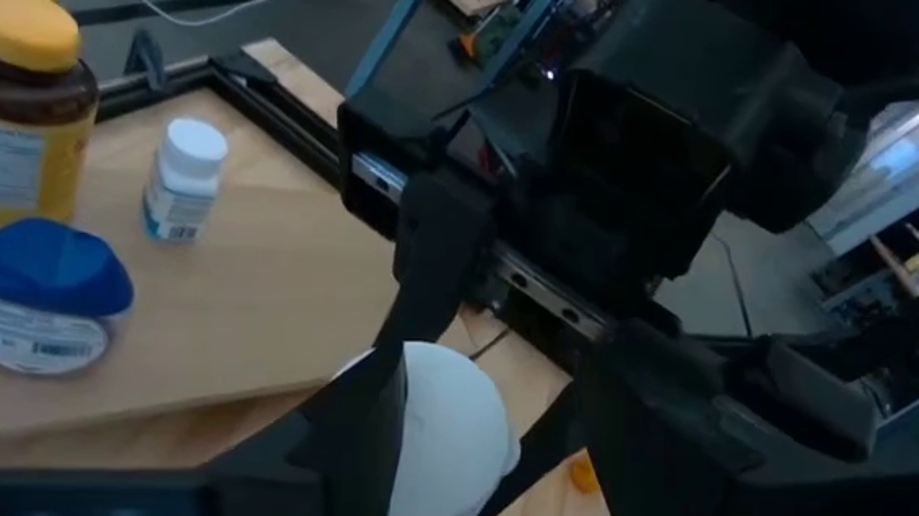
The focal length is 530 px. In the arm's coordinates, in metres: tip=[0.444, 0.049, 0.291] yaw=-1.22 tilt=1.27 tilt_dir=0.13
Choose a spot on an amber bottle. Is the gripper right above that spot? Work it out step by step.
Amber bottle: at (7, 101)
Spot straight below the gripper: (481, 381)
Gap right in the picture ~ -0.180 m
Gap up in the picture ~ 0.184 m
Picture right, in the arm's axes = (cos(yaw), sin(yaw)) = (cos(-1.22), sin(-1.22)) = (0.344, -0.939)
Picture up, in the arm's axes = (-sin(yaw), cos(yaw)) = (0.939, 0.344)
Move = gap right * picture right + gap up * picture up = -0.180 * (0.344, -0.939) + 0.184 * (0.939, 0.344) = (0.111, 0.232) m
Target = tip + move = (0.444, 0.049) + (0.111, 0.232) = (0.555, 0.281) m
Length of the move = sqrt(0.111**2 + 0.232**2) = 0.257 m
Lined up (within 0.02 m)? 0.257 >= 0.02, so no
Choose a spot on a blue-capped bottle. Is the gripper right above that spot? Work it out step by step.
Blue-capped bottle: at (43, 295)
Spot straight below the gripper: (481, 381)
Gap right in the picture ~ -0.118 m
Gap up in the picture ~ 0.104 m
Picture right, in the arm's axes = (cos(yaw), sin(yaw)) = (cos(-1.22), sin(-1.22)) = (0.344, -0.939)
Picture up, in the arm's axes = (-sin(yaw), cos(yaw)) = (0.939, 0.344)
Move = gap right * picture right + gap up * picture up = -0.118 * (0.344, -0.939) + 0.104 * (0.939, 0.344) = (0.057, 0.147) m
Target = tip + move = (0.444, 0.049) + (0.057, 0.147) = (0.501, 0.196) m
Length of the move = sqrt(0.057**2 + 0.147**2) = 0.158 m
Lined up (within 0.02 m)? 0.158 >= 0.02, so no
